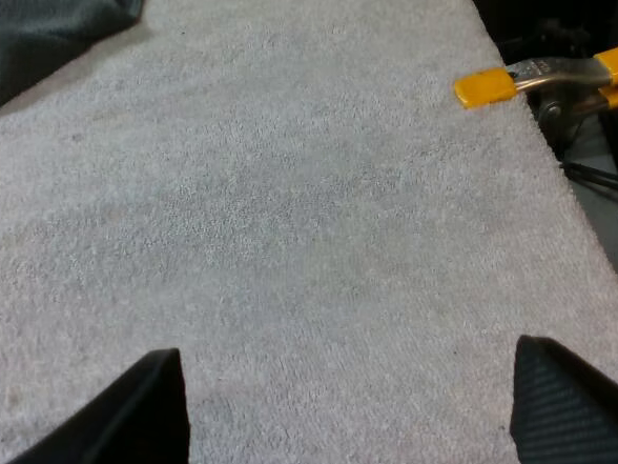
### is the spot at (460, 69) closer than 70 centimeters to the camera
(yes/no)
yes

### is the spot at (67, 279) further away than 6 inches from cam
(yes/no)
yes

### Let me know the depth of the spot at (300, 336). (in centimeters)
26.7 centimeters or so.

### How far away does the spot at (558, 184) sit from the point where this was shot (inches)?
Approximately 11.3 inches.

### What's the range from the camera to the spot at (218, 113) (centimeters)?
Looks like 35.6 centimeters.

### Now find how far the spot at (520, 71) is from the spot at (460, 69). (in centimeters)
I get 3.0 centimeters.

